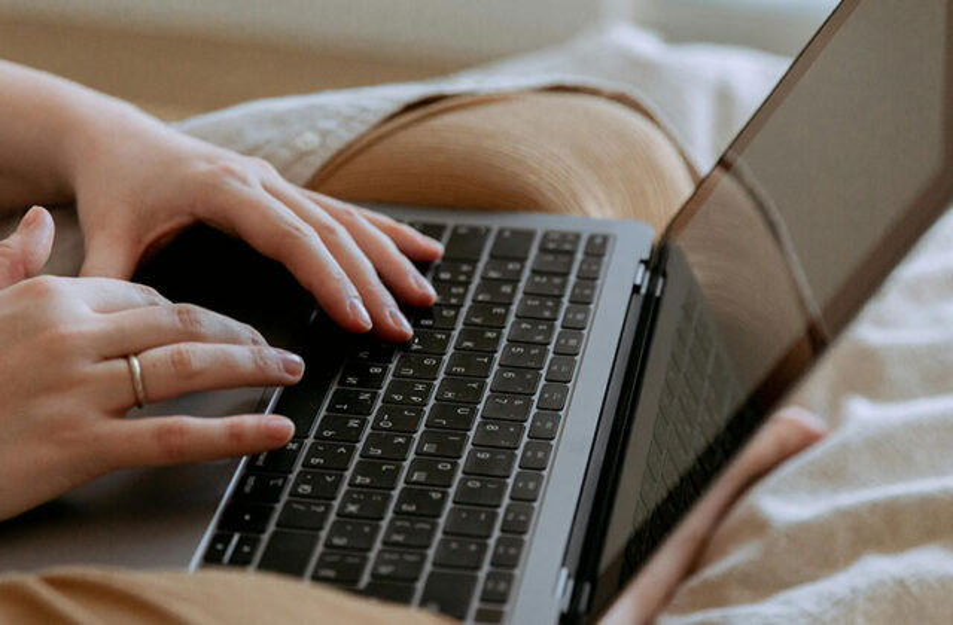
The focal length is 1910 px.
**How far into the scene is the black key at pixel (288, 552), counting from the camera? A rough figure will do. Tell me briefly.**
Approximately 715 mm.

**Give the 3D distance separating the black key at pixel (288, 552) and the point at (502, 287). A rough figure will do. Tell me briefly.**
I'd say 198 mm.

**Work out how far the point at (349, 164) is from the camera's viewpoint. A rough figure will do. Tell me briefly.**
Somewhere near 978 mm.

